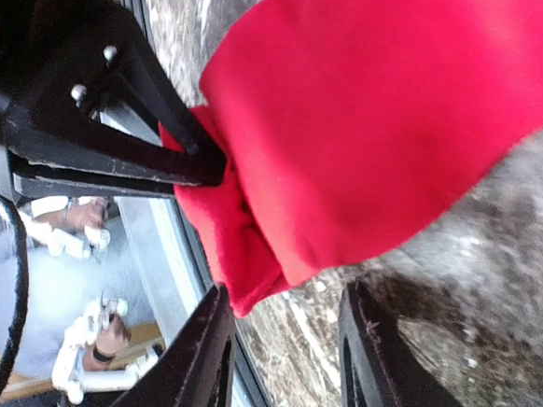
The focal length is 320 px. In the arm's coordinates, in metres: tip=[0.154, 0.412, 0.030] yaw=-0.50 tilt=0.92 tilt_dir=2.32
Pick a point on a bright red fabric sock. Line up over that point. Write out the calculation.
Bright red fabric sock: pixel (375, 85)
Going straight down, the gripper lands at: (329, 277)
Offset right in the picture ≈ 0.008 m
Offset up in the picture ≈ 0.054 m
Picture right, in the arm's axes = (cos(yaw), sin(yaw)) = (cos(-0.50), sin(-0.50)) = (0.878, -0.479)
Picture up, in the arm's axes = (-sin(yaw), cos(yaw)) = (0.479, 0.878)
Move = offset right × picture right + offset up × picture up = 0.008 × (0.878, -0.479) + 0.054 × (0.479, 0.878) = (0.033, 0.044) m
Goal = tip + move = (0.154, 0.412) + (0.033, 0.044) = (0.187, 0.456) m
Distance to move = √(0.033² + 0.044²) = 0.055 m
Lined up to begin with (within 0.02 m)? 0.055 ≥ 0.02, so no
